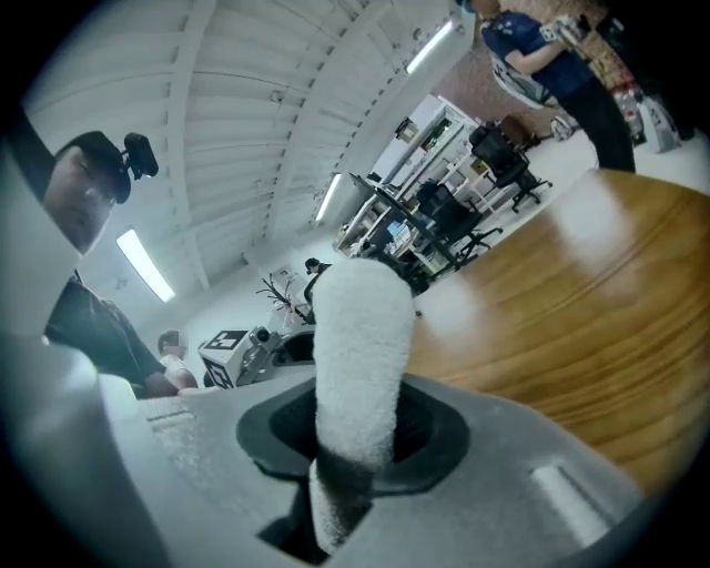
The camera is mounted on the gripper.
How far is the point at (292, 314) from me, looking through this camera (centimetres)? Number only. 180
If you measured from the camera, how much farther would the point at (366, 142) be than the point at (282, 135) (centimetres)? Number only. 122
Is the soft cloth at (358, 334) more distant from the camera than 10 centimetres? No.
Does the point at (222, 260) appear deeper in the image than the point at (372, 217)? No.
